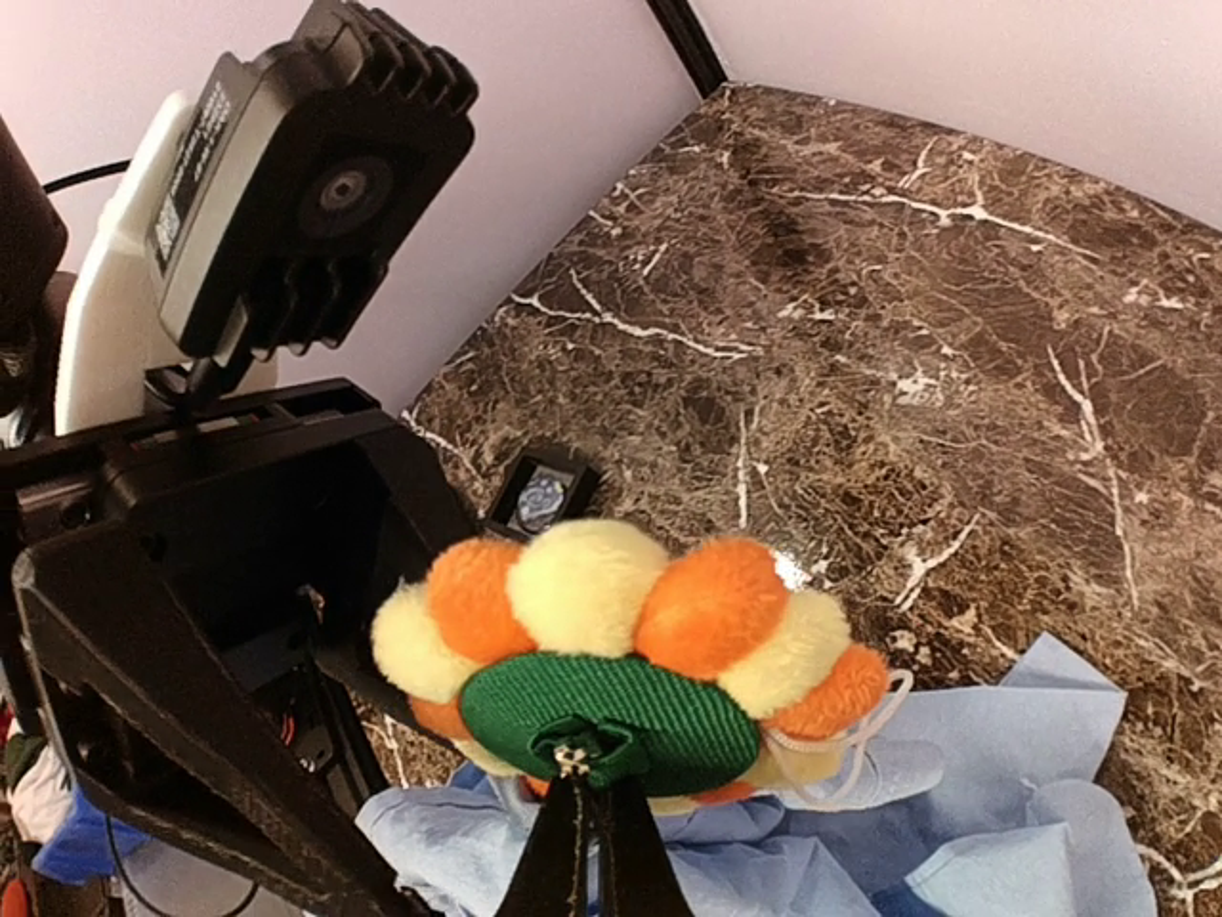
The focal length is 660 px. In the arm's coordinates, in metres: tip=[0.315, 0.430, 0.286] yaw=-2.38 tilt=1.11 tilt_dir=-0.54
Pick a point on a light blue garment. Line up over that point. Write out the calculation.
Light blue garment: pixel (1016, 835)
Going straight down, the gripper lands at: (837, 816)
Gap right in the picture ≈ 0.081 m
Gap up in the picture ≈ -0.024 m
Picture right, in the arm's axes = (cos(yaw), sin(yaw)) = (cos(-2.38), sin(-2.38)) = (-0.724, -0.690)
Picture up, in the arm's axes = (-sin(yaw), cos(yaw)) = (0.690, -0.724)
Move = gap right × picture right + gap up × picture up = 0.081 × (-0.724, -0.690) + (-0.024) × (0.690, -0.724) = (-0.075, -0.039) m
New position = tip + move = (0.315, 0.430) + (-0.075, -0.039) = (0.240, 0.391) m
Length of the move = √((-0.075)² + (-0.039)²) = 0.085 m
Lined up to begin with (within 0.02 m)? 0.085 ≥ 0.02, so no
